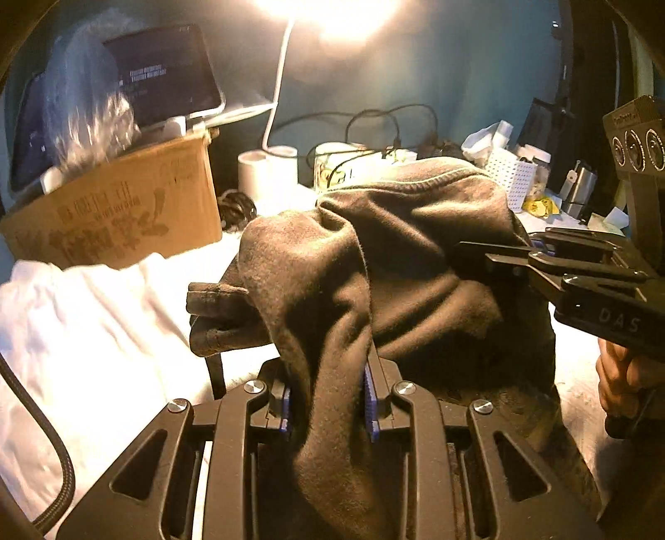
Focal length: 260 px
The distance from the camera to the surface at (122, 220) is 15.8 cm.
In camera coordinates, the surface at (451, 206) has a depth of 10.7 cm.
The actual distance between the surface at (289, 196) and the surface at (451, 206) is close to 24.8 cm.
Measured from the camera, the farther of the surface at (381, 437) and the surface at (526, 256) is the surface at (526, 256).
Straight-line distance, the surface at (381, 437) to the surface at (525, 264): 8.8 cm.
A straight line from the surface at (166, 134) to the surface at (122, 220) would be 8.0 cm long.
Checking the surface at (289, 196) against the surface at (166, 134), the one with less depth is the surface at (166, 134).
